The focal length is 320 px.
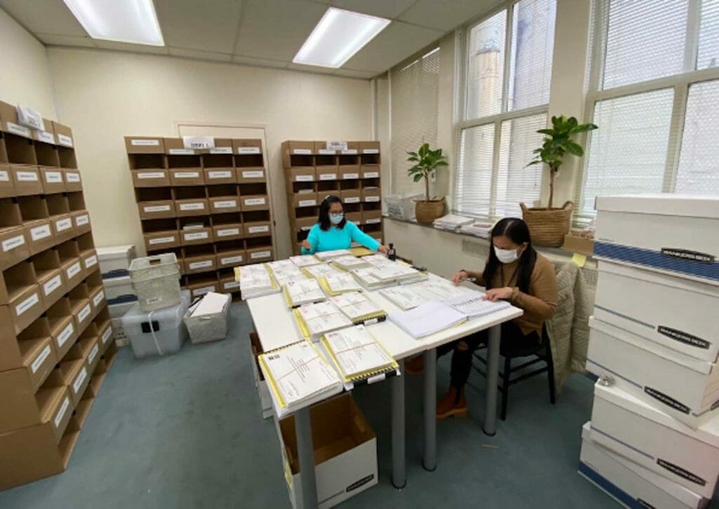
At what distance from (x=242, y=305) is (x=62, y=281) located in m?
1.94

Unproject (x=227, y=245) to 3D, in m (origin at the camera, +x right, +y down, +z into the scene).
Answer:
(-1.66, -0.12, 4.06)

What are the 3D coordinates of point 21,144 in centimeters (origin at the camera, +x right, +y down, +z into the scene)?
(-210, -68, 200)

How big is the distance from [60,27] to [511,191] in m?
4.27

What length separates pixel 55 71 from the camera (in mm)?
3230

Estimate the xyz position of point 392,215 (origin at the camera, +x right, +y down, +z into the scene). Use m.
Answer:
(0.44, -0.54, 4.39)

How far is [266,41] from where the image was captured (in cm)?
325

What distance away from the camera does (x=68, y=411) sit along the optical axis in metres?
1.87

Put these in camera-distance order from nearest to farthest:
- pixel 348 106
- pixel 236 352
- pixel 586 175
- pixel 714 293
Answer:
1. pixel 714 293
2. pixel 586 175
3. pixel 236 352
4. pixel 348 106

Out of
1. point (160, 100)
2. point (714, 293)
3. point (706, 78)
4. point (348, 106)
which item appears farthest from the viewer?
point (348, 106)

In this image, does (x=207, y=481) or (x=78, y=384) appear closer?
(x=207, y=481)

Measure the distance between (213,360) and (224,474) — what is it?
1206 millimetres

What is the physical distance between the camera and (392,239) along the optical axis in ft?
14.9

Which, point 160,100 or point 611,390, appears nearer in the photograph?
point 611,390

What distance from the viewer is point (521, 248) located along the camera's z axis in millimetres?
1734

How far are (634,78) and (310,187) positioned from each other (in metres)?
3.42

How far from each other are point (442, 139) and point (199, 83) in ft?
9.51

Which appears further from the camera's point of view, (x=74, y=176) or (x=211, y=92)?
(x=211, y=92)

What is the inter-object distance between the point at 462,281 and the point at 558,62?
1843 mm

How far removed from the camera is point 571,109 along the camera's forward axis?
233 centimetres

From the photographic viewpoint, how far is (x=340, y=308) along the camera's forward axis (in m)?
1.61

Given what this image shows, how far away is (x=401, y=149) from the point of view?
14.7 feet

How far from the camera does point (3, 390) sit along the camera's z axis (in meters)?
1.54
